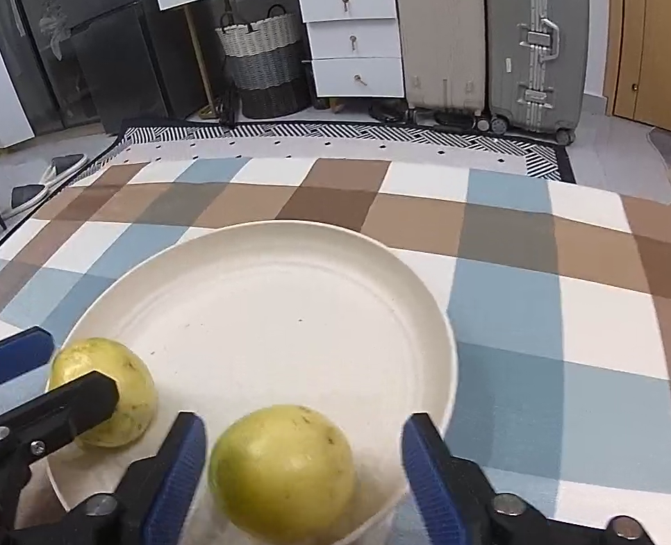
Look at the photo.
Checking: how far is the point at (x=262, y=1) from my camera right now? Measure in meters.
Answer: 1.781
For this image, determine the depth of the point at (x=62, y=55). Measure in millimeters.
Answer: 2081
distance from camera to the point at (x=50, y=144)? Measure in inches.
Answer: 100.6
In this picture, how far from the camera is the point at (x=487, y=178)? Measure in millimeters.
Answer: 371
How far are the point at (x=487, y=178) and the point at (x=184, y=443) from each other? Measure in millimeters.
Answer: 355
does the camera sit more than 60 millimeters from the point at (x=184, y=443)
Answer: yes
